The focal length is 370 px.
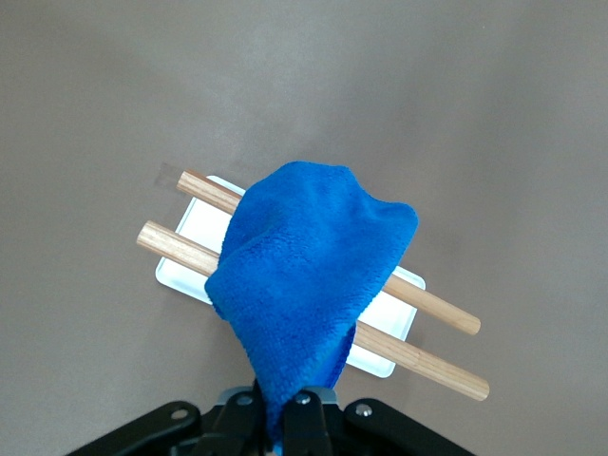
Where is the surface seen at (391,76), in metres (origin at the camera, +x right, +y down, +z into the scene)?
(0.091, -0.166, 0.391)

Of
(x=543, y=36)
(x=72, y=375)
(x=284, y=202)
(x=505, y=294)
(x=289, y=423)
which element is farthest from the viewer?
(x=543, y=36)

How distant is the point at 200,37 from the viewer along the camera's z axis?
1.150 feet

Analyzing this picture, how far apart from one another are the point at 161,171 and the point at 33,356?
185mm

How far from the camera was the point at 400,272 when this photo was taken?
36.8cm

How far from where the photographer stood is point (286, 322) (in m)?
0.128

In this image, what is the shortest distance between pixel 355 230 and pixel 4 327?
0.308 m

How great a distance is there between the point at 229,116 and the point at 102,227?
0.500 ft

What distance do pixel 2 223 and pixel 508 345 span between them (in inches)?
19.55

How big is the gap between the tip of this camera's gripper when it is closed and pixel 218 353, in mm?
186

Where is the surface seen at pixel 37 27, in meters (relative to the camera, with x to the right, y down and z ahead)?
(-0.236, -0.180, 0.321)

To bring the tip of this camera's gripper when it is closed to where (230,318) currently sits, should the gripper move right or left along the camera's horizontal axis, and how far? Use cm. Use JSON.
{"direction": "left", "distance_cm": 1.8}

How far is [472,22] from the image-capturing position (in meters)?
0.419

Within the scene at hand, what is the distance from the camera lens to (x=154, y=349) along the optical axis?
0.319 meters

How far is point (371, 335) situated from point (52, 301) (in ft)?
0.869

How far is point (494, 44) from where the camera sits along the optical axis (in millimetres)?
423

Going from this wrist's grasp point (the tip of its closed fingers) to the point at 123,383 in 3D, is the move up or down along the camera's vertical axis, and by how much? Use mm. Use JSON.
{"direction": "down", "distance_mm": 67}

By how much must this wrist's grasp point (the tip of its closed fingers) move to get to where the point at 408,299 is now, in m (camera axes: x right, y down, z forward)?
(0.083, -0.013, 0.101)

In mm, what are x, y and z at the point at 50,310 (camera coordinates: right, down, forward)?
(-214, 65, 304)

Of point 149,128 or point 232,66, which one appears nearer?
point 149,128

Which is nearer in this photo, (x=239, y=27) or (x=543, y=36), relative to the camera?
(x=239, y=27)

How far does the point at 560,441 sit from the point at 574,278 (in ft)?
0.586

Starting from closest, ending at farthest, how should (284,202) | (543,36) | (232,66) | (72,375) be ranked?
(284,202) → (72,375) → (232,66) → (543,36)

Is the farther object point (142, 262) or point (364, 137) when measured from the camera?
point (364, 137)

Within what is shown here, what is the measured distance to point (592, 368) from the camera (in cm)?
41.6

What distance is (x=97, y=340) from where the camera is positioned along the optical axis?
31.0 cm

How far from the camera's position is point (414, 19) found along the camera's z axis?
0.403m
